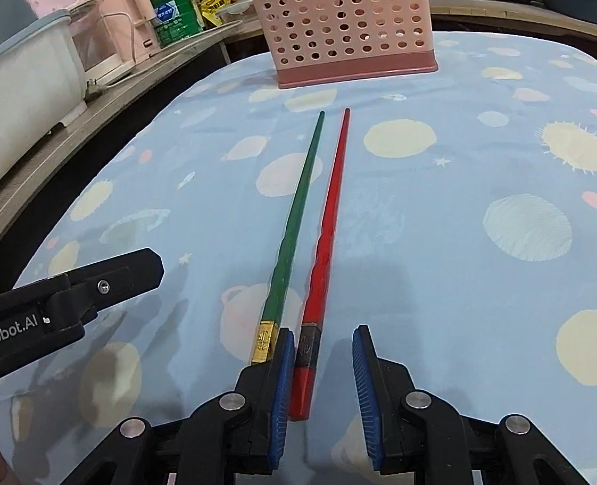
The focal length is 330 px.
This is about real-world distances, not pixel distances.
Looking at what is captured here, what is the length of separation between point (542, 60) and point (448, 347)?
0.411m

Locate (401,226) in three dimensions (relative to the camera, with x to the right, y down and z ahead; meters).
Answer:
(0.053, -0.008, 0.165)

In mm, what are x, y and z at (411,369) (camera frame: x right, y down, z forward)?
(43, 48, 114)

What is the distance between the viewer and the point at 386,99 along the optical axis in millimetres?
269

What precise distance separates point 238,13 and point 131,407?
0.953 metres

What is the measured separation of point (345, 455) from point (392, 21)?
363 mm

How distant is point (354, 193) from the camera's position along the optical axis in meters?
0.193

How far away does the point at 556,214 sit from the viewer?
138mm

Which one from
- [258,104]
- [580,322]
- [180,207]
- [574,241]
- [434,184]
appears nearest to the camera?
[580,322]

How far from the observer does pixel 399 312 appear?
0.434ft

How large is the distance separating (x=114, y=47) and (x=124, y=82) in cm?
21.6

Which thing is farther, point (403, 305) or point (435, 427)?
point (403, 305)

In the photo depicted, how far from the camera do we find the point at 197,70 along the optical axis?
0.598 m

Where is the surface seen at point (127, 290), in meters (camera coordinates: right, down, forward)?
(-0.073, 0.019, 0.126)

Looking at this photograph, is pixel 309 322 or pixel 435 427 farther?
pixel 309 322

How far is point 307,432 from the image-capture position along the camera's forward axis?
10.9 centimetres

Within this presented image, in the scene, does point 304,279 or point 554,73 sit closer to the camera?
point 304,279

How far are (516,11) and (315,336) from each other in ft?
2.402

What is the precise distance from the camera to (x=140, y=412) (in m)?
0.131

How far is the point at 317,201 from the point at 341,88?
176mm

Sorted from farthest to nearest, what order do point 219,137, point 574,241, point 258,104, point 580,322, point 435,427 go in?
point 258,104
point 219,137
point 574,241
point 580,322
point 435,427

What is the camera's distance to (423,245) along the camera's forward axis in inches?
6.00

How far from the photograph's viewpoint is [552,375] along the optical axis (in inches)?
3.57
